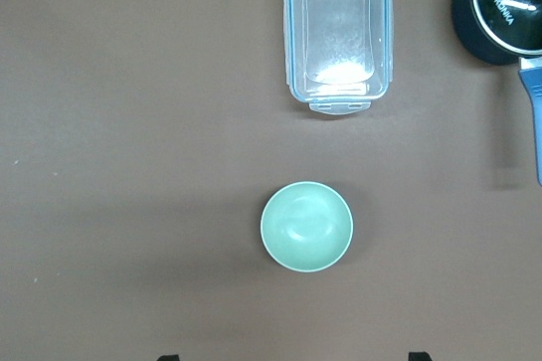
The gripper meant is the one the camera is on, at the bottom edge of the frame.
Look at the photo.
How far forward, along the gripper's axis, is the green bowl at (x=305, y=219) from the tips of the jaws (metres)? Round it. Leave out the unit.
0.43
